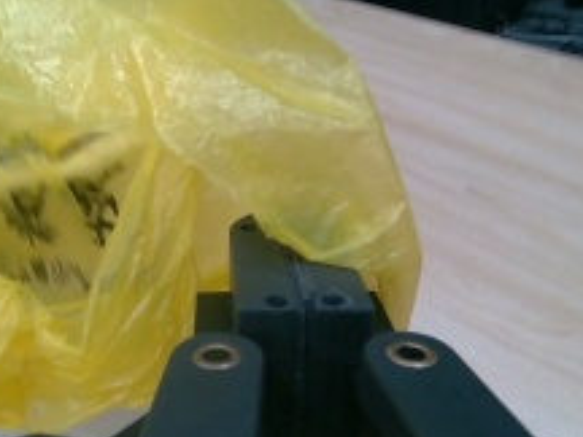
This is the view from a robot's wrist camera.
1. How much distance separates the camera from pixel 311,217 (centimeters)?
It's about 9.6 centimeters away.
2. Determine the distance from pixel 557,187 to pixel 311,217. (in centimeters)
About 28.2 centimeters apart.
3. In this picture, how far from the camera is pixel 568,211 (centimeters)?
32.5 centimeters from the camera.
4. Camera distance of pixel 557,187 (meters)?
It's about 0.340 meters away.
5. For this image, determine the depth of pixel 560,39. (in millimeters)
Its depth is about 1852 millimeters.
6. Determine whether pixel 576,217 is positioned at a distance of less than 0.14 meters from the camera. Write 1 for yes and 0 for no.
0
